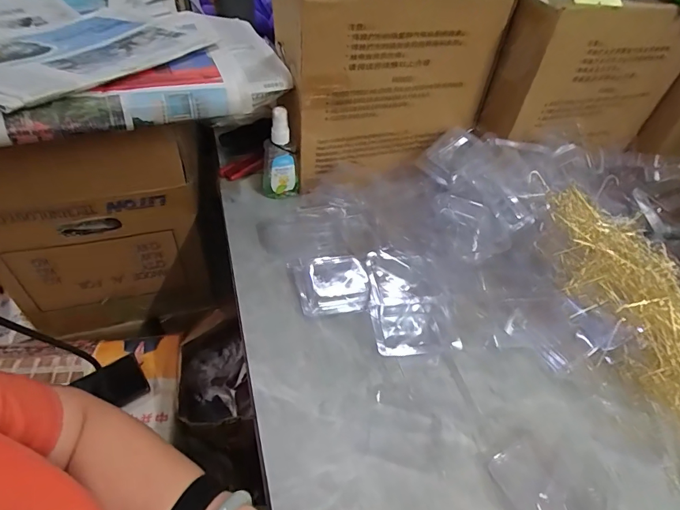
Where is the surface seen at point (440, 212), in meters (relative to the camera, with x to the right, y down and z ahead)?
(0.133, -0.057, 0.555)

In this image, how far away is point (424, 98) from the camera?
59.7 cm

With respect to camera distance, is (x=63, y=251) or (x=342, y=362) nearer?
(x=342, y=362)

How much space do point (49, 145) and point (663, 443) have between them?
30.75 inches

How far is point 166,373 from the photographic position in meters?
0.706

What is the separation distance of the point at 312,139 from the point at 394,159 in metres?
0.142

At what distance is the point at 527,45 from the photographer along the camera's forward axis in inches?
21.67

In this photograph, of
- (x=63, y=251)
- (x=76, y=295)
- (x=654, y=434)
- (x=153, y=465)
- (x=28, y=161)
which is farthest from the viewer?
(x=76, y=295)

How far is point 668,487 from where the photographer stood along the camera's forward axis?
39.5 cm

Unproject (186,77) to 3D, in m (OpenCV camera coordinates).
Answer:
(-0.182, -0.211, 0.500)

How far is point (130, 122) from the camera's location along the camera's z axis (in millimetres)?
461

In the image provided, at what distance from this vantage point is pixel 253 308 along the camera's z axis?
48.3cm

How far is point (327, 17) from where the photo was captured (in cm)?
46.4

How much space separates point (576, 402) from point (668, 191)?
1.185ft

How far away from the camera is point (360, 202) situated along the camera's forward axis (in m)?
0.579

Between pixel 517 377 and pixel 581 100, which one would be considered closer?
pixel 517 377

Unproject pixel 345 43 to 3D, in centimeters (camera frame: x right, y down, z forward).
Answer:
(0.6, -24.7, 49.2)

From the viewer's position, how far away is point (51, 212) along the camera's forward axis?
610 mm

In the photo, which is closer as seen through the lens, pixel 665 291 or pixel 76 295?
pixel 665 291

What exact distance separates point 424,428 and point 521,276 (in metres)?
0.215

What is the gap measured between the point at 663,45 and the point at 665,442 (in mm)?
508

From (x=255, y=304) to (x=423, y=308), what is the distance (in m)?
0.196

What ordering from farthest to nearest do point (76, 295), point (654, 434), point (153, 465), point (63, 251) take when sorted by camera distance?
point (76, 295) > point (63, 251) > point (654, 434) > point (153, 465)
